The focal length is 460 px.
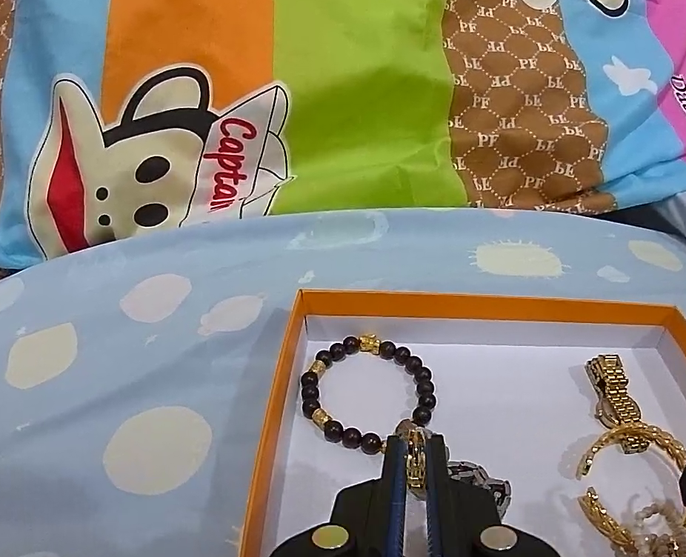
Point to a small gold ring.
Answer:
[416,464]

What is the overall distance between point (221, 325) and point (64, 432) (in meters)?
0.10

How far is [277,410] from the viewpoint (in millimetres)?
167

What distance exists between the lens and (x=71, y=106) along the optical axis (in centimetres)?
28.0

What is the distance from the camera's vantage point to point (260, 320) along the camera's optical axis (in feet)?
0.79

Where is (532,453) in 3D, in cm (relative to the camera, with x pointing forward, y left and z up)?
(16.9, -7.8, -7.3)

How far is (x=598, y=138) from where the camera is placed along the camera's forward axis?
345mm

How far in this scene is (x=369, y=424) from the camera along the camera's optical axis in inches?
7.31

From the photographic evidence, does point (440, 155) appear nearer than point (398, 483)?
No

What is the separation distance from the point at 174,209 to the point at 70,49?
0.16 m

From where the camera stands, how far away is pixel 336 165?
1.149 ft

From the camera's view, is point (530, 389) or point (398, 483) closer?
point (398, 483)

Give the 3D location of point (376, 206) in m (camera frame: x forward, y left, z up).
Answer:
(0.338, -0.024, 0.054)

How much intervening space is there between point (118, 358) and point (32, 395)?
56mm

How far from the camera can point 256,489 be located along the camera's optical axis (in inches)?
5.24

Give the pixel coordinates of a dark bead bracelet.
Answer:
(370, 394)

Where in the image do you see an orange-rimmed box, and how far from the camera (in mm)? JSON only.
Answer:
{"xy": [485, 303], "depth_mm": 215}

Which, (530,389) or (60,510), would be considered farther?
(530,389)

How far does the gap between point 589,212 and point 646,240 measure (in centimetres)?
5.8

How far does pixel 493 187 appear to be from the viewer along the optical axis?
1.196 feet
